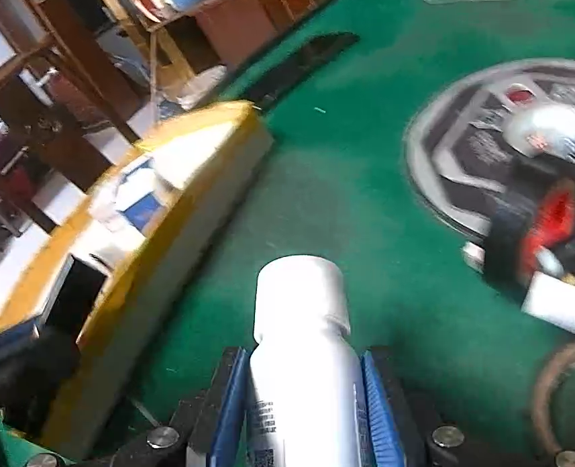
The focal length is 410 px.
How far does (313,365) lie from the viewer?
0.102 metres

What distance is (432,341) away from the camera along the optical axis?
0.543 ft

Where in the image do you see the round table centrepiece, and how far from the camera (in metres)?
(455, 147), 0.238 metres

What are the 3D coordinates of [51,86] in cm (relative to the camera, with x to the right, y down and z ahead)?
(-258.5, -161.4, 377.3)

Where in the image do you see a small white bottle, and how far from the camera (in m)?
(304, 376), 0.100 m

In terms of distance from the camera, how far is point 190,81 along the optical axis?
2.117 meters

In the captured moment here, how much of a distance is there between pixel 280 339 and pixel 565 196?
11.4 centimetres

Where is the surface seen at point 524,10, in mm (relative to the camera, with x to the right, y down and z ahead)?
(241, -234, 329)

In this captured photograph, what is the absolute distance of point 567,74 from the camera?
0.236 m

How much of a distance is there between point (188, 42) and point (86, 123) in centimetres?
236.6

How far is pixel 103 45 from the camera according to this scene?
3.417m

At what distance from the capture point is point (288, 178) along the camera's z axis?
0.972 feet

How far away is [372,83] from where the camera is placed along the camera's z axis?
343 millimetres

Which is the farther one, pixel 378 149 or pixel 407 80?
pixel 407 80

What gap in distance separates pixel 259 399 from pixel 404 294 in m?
0.108

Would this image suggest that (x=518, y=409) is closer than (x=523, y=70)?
Yes

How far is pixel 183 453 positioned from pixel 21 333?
105 millimetres

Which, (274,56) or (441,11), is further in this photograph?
(274,56)

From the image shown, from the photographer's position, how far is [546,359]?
13.4 centimetres
